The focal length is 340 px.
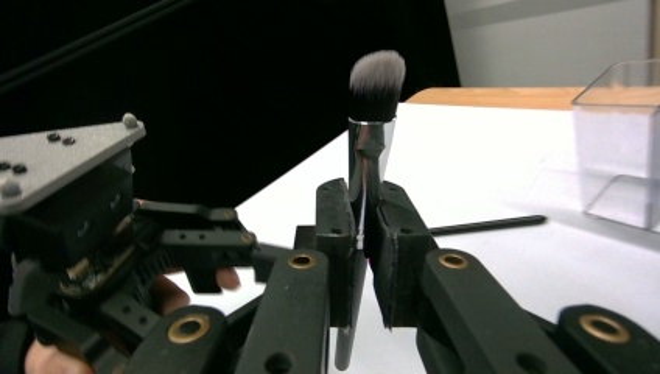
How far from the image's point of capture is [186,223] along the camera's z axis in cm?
18.7

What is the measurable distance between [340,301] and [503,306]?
3.9 cm

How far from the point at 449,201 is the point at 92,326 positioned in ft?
1.031

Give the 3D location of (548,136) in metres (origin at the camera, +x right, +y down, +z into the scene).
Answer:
(0.242, -0.055, 0.371)

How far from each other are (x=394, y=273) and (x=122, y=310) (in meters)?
0.122

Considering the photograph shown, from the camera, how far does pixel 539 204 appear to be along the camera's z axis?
0.300m

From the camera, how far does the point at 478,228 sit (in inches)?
11.99

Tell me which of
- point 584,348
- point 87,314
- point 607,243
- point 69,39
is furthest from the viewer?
point 69,39

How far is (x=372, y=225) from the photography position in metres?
0.093

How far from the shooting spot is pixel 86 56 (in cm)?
81.8

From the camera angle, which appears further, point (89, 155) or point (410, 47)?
point (410, 47)

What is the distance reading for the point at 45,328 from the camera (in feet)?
0.416

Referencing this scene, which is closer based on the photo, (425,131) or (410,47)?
(425,131)

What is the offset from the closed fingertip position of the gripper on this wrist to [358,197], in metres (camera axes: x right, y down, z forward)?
(-0.001, -0.004, -0.020)

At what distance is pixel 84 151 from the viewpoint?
146 mm

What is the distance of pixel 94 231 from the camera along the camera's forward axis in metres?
0.153

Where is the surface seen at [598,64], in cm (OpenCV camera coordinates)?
(100.3, -45.4, 125.0)

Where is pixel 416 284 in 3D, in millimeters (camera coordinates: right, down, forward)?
(20, 22, 77)

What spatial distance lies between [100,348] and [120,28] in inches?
37.97

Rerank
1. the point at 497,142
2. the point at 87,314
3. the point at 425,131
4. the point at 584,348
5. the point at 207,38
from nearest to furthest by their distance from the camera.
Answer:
the point at 584,348 < the point at 87,314 < the point at 497,142 < the point at 425,131 < the point at 207,38

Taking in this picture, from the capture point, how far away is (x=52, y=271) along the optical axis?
144 millimetres

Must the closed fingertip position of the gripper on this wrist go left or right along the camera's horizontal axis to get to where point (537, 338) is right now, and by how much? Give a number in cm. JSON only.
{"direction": "right", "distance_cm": 2.1}

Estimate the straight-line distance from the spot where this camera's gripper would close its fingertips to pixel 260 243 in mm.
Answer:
79

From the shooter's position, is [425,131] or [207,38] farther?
[207,38]

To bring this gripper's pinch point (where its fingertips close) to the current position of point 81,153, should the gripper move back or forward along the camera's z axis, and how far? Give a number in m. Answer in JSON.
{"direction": "forward", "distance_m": 0.032}

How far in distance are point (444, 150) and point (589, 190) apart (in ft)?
0.642

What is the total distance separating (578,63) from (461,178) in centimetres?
131.2
